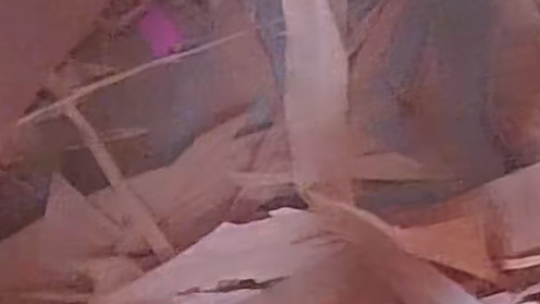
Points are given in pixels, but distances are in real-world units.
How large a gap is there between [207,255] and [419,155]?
21.3cm

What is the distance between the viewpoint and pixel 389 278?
715 millimetres

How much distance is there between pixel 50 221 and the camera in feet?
2.403

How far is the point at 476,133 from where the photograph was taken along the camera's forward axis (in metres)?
0.718

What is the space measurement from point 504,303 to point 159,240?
30.4 cm

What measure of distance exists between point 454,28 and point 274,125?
0.182m

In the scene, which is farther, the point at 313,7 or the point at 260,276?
the point at 260,276

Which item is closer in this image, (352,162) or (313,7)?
(313,7)

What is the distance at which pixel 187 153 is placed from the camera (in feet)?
2.403

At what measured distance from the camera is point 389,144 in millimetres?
723

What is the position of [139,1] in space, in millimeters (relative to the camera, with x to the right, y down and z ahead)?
(-115, -133, 704)

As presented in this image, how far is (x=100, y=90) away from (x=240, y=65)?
12.8 cm

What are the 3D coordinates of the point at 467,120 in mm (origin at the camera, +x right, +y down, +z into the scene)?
(179, -28, 717)

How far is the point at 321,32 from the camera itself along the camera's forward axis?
0.652 meters

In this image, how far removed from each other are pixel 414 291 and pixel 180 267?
0.210m

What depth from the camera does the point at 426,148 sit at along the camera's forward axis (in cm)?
72.4

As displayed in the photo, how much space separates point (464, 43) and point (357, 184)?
158 mm

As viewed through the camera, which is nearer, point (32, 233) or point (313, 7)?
point (313, 7)

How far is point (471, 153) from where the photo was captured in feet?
2.367

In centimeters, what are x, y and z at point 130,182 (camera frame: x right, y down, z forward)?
(-12.7, 2.7, 73.7)

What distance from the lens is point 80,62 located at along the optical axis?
0.703 metres
